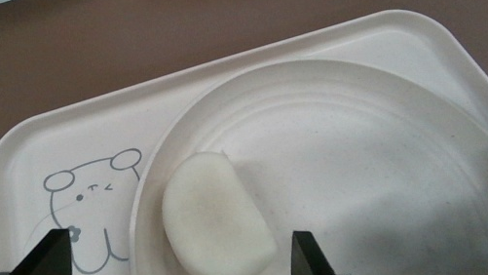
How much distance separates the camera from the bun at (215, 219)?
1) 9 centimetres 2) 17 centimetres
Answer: 2
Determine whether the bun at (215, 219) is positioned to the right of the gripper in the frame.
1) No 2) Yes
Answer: 2
